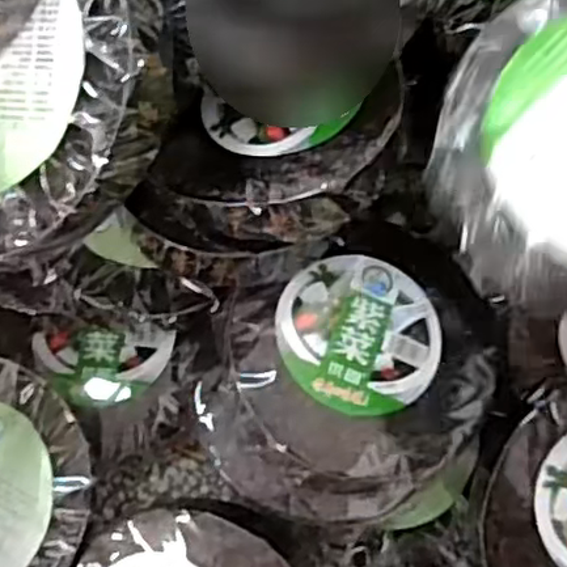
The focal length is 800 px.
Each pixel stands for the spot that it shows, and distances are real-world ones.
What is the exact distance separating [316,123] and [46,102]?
18.8cm

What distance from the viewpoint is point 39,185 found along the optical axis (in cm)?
43.8

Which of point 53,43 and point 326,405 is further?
point 326,405

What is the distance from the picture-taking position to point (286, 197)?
1.729 feet

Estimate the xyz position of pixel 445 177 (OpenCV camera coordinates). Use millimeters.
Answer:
(90, -60, 445)

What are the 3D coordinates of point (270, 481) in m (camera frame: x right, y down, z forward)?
(-0.010, 0.142, 0.614)

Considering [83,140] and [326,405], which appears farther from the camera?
[326,405]

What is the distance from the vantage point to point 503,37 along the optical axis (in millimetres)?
438

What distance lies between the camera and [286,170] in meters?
0.533

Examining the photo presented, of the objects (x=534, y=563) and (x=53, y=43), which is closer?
(x=53, y=43)

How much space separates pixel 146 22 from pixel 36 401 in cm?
34.7

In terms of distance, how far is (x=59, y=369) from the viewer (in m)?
0.697

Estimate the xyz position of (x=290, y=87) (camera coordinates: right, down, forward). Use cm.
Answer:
(0.4, -13.4, 53.2)

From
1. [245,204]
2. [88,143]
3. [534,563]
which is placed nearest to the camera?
[88,143]

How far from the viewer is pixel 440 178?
446 mm

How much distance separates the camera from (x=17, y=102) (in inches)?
17.17

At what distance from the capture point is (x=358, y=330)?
603 mm

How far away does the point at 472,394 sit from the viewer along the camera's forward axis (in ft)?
2.016

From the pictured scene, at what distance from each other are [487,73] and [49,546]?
0.454m

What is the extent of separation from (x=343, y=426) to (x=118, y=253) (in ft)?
0.727

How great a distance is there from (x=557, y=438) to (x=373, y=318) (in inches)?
5.89

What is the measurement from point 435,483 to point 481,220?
29.3cm

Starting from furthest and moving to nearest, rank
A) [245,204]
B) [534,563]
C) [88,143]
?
[534,563]
[245,204]
[88,143]
